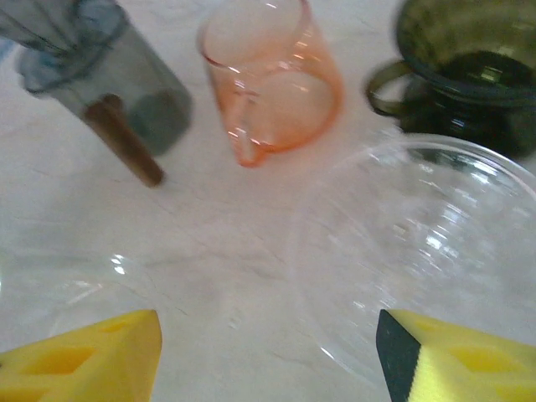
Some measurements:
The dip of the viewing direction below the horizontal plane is 60°.
